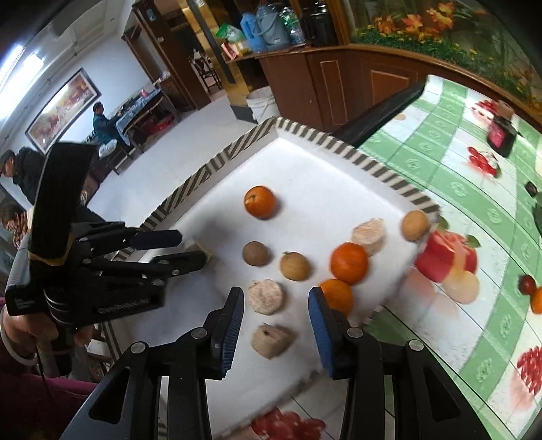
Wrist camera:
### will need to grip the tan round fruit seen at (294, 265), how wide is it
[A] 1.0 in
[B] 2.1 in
A

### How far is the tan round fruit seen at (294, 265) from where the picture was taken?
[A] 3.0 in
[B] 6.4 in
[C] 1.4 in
B

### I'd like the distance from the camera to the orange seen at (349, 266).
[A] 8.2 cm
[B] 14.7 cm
B

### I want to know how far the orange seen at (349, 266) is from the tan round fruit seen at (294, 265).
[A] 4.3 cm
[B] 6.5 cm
A

